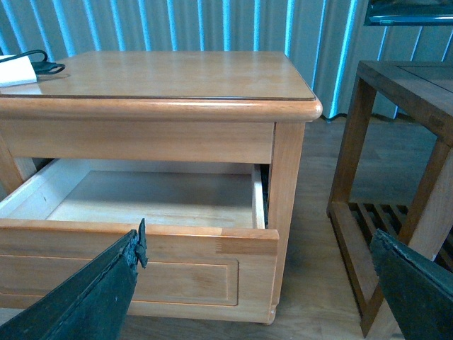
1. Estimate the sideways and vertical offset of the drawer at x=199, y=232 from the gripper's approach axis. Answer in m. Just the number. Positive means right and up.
-0.035, -0.118
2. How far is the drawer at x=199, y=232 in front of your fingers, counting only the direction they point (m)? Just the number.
0.133
